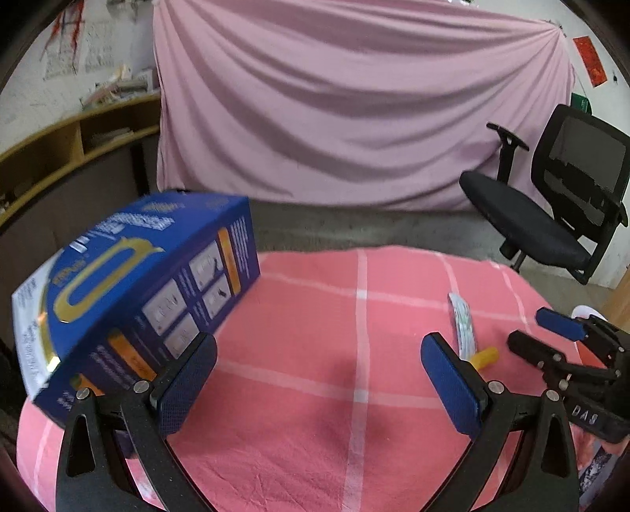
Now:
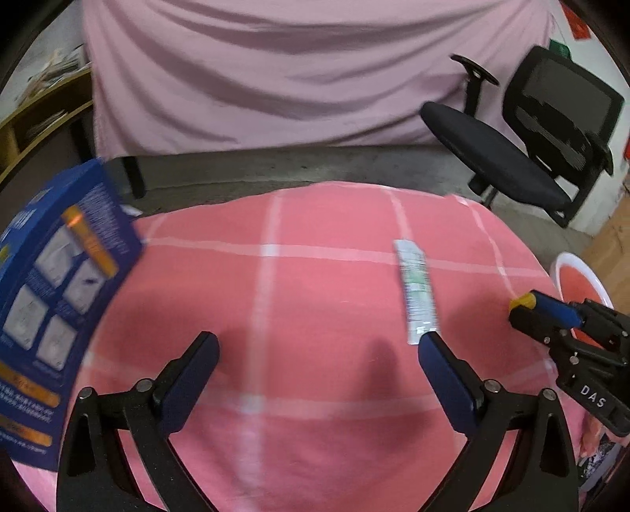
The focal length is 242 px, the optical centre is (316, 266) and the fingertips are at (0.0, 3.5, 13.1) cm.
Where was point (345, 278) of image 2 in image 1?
[415, 318]
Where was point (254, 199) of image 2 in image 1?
[342, 254]
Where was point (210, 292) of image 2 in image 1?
[318, 319]
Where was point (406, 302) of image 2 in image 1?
[457, 338]
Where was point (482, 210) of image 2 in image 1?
[511, 272]
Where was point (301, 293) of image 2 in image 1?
[386, 326]
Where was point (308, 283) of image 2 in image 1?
[390, 320]
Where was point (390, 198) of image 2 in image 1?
[442, 262]
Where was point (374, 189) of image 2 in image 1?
[431, 255]
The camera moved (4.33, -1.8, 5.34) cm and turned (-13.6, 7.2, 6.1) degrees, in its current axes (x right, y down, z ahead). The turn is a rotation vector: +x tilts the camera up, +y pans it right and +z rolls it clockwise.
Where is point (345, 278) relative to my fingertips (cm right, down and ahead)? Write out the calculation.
Same point in image 1: (415, 318)
Lens distortion: too large to triangulate
Depth ≈ 15.0 cm
Right of the camera = (x - centre x) × depth / focal length = (345 - 316) × 15.0 / 242 = 1.8 cm
Down from the camera = (y - centre y) × depth / focal length = (278 - 266) × 15.0 / 242 = 0.7 cm
Offset = (right, down, depth) - fingertips = (1.8, 0.7, 15.0) - (0.0, 3.5, 13.1) = (1.8, -2.8, 1.9) cm
Would the fingertips close on that exact spot? no
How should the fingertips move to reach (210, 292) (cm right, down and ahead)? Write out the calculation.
Same point in image 1: (318, 319)
Lens distortion: too large to triangulate
Depth ≈ 13.0 cm
Right of the camera ≈ -6.1 cm
Down from the camera ≈ 1.5 cm
Offset = (right, down, depth) - fingertips = (-6.1, 1.5, 13.0) - (0.0, 3.5, 13.1) = (-6.1, -2.0, -0.1) cm
Would the fingertips close on that exact spot? no
